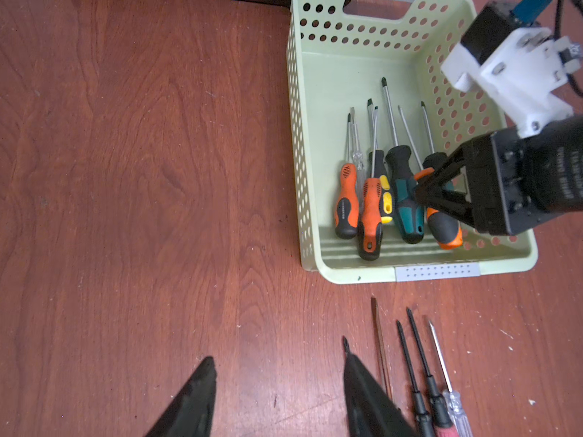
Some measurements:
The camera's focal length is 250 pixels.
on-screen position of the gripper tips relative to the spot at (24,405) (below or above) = above
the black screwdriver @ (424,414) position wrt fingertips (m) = right by 0.14, down by 0.18 and forward by 0.07
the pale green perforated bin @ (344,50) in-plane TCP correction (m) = right by 0.08 and up by 0.13
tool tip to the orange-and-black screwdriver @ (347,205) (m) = 0.20
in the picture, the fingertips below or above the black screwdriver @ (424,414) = above
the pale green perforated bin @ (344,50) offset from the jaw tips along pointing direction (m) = 0.33
